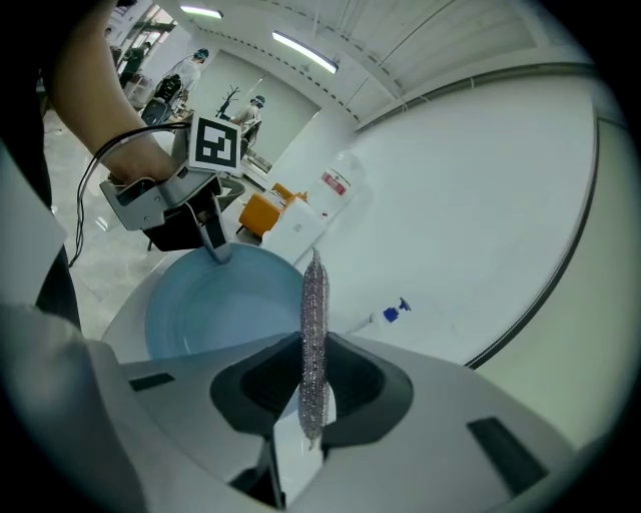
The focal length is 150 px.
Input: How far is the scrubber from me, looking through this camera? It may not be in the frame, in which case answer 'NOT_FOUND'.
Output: about 99 mm
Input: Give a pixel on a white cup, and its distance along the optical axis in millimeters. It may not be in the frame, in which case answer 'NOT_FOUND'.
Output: NOT_FOUND
